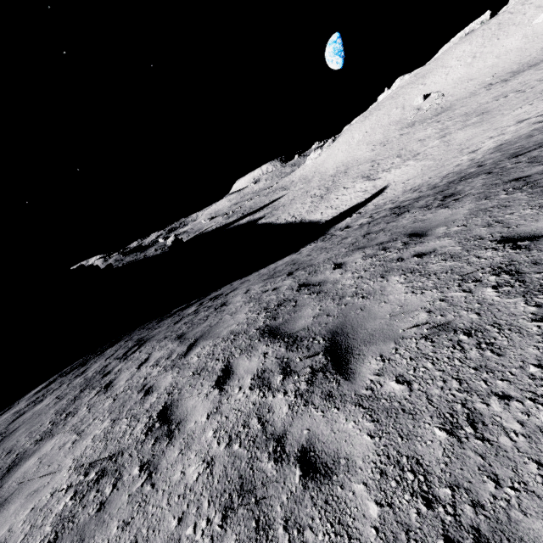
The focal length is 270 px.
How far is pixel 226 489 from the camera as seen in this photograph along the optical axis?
251cm

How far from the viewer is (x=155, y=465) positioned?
3.28 metres

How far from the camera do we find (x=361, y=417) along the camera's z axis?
2.46 metres

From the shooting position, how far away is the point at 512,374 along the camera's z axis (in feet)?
7.06

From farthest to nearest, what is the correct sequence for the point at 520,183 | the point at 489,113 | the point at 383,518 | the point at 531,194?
the point at 489,113
the point at 520,183
the point at 531,194
the point at 383,518

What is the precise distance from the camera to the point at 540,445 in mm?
1702

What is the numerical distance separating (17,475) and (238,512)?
5.37m

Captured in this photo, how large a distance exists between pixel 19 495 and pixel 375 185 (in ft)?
128

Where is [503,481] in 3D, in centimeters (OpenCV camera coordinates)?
(140, 127, 164)

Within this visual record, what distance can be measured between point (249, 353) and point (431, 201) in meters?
8.79

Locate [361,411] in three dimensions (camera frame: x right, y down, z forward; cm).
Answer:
(84, 130, 253)

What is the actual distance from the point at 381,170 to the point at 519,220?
39.5 m

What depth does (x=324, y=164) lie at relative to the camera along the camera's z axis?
75.8m

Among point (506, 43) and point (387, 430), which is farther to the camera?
point (506, 43)

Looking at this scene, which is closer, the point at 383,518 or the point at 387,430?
the point at 383,518

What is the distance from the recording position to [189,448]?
10.7 ft

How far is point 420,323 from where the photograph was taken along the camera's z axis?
10.5ft

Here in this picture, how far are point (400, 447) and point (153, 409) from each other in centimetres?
393

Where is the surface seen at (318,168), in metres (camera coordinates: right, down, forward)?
(13.38, -29.28, 77.12)

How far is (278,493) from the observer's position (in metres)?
2.23

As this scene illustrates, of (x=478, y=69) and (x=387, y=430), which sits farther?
(x=478, y=69)

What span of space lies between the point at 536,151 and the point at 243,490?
1194 centimetres

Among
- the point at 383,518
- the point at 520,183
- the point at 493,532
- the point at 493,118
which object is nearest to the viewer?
the point at 493,532
